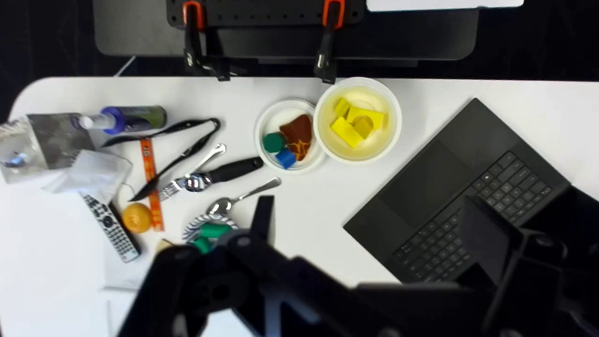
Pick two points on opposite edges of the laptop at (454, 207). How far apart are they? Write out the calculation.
Actual size ~ 34.4 cm
Edge pixels: (390, 271), (523, 140)
Size in pixels = sqrt((523 - 390)**2 + (271 - 140)**2) = 187 px
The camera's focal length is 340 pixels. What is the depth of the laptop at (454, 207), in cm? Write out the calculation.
Depth = focal length * actual size / size in pixels = 340 * 34.4 / 187 = 62.5 cm
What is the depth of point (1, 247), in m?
0.89
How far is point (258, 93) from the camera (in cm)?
69.3
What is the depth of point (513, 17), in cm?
128.8
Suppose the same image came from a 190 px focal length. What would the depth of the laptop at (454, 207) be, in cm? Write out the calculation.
Depth = focal length * actual size / size in pixels = 190 * 34.4 / 187 = 35.0 cm
